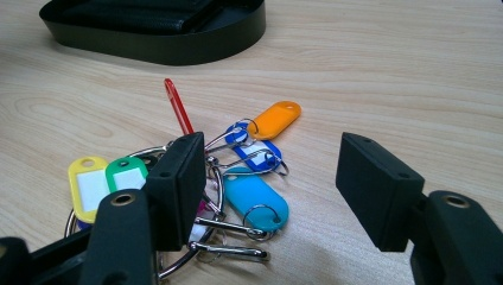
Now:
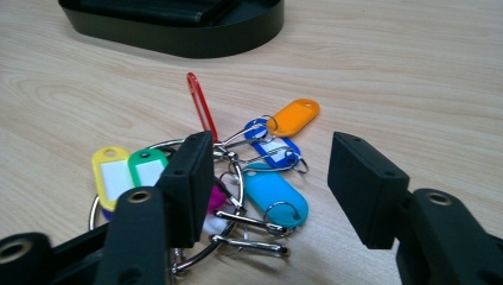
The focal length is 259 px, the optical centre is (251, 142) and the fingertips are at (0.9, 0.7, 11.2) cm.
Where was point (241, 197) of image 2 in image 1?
[220, 202]
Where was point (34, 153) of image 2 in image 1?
[11, 167]
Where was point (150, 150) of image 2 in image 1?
[129, 158]
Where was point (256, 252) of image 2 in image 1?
[236, 257]
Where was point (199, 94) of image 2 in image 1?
[177, 99]
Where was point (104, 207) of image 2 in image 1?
[81, 218]
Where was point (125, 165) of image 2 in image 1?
[102, 175]
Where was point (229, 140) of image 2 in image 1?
[209, 145]
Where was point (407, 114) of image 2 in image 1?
[388, 112]
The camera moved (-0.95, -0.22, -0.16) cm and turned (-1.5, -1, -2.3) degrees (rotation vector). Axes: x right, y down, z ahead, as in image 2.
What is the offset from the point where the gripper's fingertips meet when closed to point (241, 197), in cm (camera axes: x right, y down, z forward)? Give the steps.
In image 1: (220, 202)
Lens distortion: small
Corrected for the turn = (220, 202) rotated by (1.5, 1, 2.3) degrees = (223, 194)
Disparity in x = 223 − 241 = -18 px
Pixels from centre = 223 − 251 = -28 px
Depth = (focal length × move right − pixels from centre × move ahead) / disparity = (259 × (-0.95) − (-28) × (-0.16)) / (-18) = (-246.05 − 4.48) / (-18) = -250.53 / (-18) = 13.9 cm
Right of the camera = (x − centre x) × depth / focal length = (241 − 251) × 13.9 / 259 = -0.5 cm
Down from the camera = (y − centre y) × depth / focal length = (197 − 142) × 13.9 / 259 = 3.0 cm
Offset = (right, down, depth) − fingertips = (-0.5, 3.0, 13.9) − (0.9, 0.7, 11.2) = (-1.4, 2.3, 2.7) cm
Between the fingers? no
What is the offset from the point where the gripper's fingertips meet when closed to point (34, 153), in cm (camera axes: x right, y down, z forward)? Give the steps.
In image 1: (11, 167)
Lens distortion: small
Corrected for the turn = (11, 167) rotated by (1.5, 1, 2.3) degrees = (19, 150)
Disparity in x = 19 − 34 = -15 px
Pixels from centre = 19 − 251 = -232 px
Depth = (focal length × move right − pixels from centre × move ahead) / disparity = (259 × (-0.95) − (-232) × (-0.16)) / (-15) = (-246.05 − 37.12) / (-15) = -283.17 / (-15) = 18.9 cm
Right of the camera ≈ -16.0 cm
Down from the camera ≈ 0.9 cm
Offset = (right, down, depth) − fingertips = (-16.0, 0.9, 18.9) − (0.9, 0.7, 11.2) = (-16.9, 0.2, 7.7) cm
Between the fingers? no
